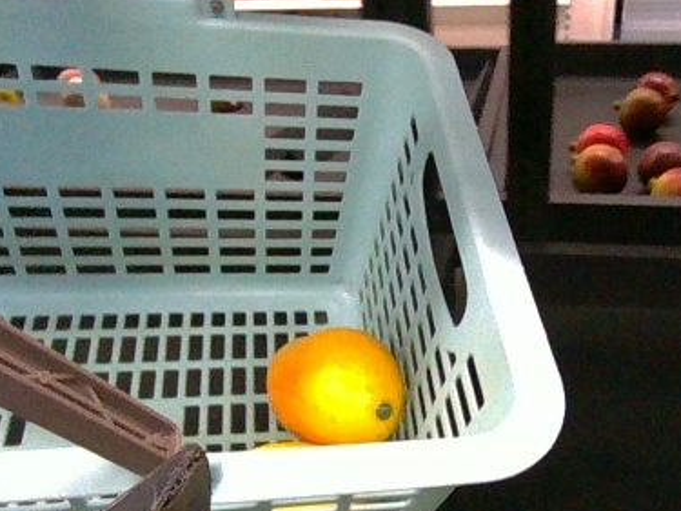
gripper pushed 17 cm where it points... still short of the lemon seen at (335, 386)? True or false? true
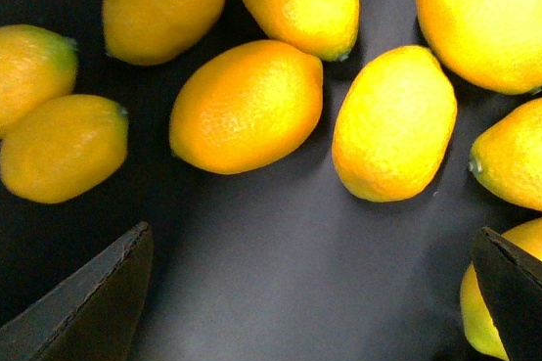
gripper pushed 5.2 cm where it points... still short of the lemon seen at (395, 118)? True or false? true
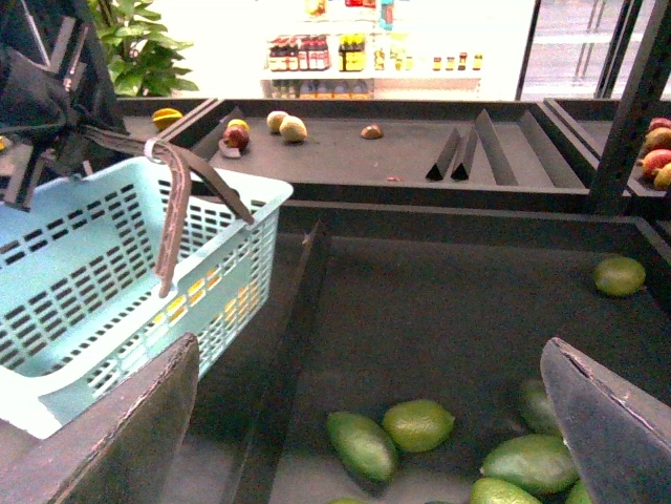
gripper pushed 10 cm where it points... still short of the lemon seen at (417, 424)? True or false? true
